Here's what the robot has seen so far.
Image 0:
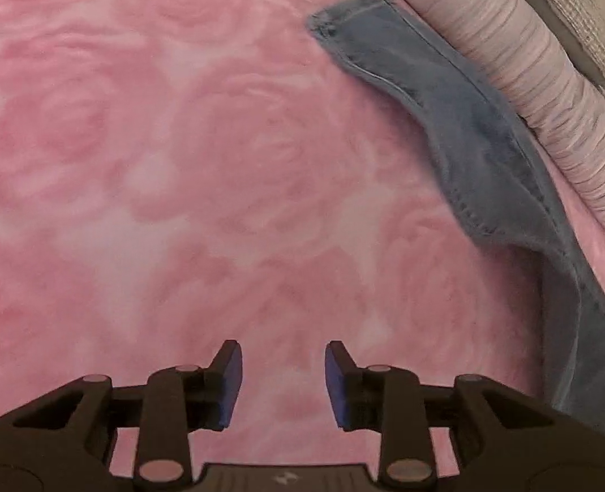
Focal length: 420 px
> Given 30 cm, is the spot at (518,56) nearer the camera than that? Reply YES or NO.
NO.
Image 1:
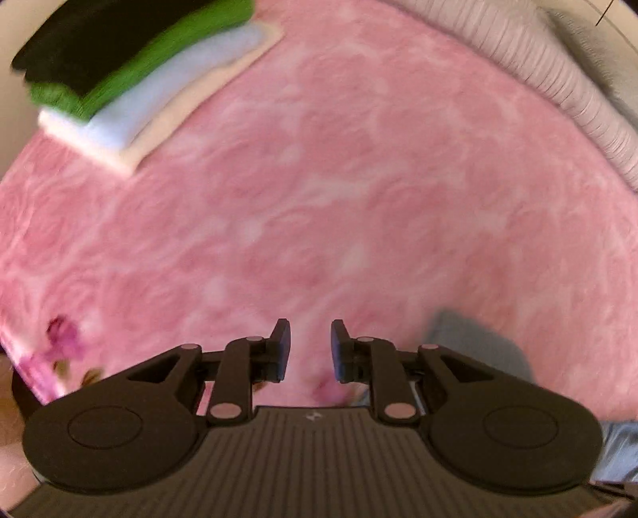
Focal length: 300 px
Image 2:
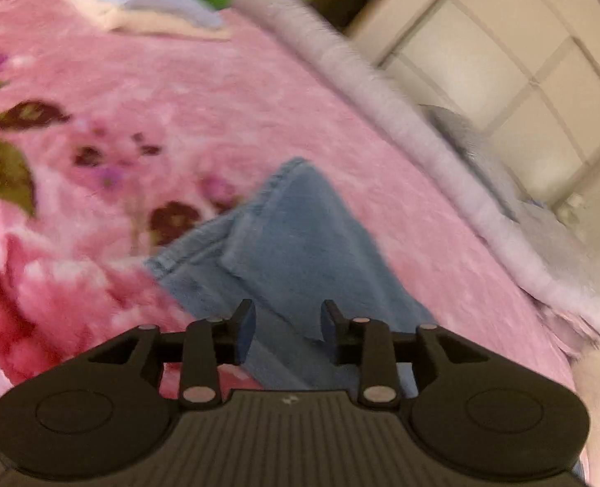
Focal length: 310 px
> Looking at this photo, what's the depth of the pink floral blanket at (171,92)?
29.6 cm.
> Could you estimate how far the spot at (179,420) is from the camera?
5.3 cm.
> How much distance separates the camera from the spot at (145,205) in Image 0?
16.3 cm.
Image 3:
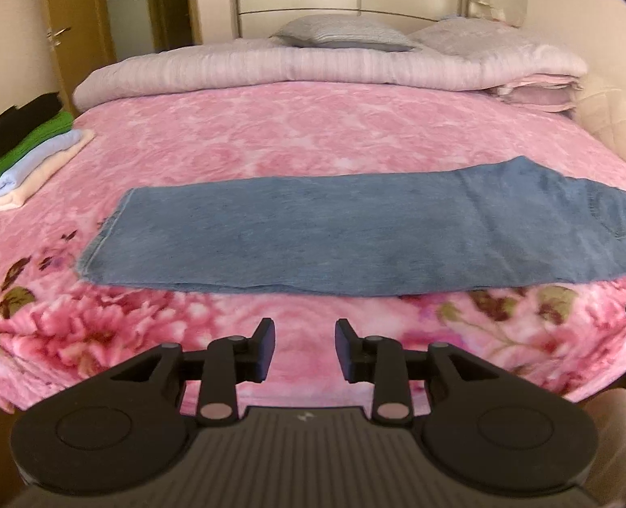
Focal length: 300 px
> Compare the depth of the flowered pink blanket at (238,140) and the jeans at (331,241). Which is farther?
The flowered pink blanket.
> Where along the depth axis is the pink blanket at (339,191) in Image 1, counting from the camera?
27.6 cm.
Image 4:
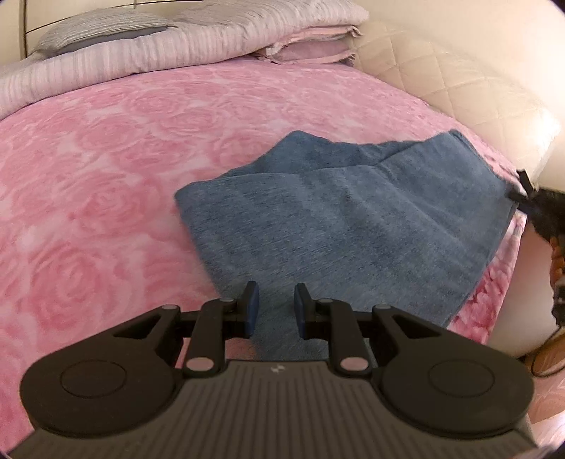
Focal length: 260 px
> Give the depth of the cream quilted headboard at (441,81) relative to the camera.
69.6 cm.
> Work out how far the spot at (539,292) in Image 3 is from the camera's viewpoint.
25.3 cm.
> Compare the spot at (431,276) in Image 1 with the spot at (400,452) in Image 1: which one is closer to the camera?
The spot at (400,452) in Image 1.
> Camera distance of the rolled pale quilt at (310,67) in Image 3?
72.9 cm.
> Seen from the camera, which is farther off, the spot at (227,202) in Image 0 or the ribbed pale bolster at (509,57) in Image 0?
The ribbed pale bolster at (509,57) in Image 0.
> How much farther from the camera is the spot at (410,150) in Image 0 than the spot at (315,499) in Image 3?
23.4 cm.
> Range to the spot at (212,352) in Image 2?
7.9 cm.
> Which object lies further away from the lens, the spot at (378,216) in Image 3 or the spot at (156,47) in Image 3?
The spot at (156,47) in Image 3.
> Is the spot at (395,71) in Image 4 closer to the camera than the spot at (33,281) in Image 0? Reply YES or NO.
NO.
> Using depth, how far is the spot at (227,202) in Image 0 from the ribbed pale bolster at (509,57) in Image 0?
39.2 cm.
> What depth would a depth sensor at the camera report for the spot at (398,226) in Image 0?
24.0 cm.
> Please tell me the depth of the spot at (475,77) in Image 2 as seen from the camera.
160.5 cm.
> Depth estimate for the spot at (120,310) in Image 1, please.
21.2 cm.
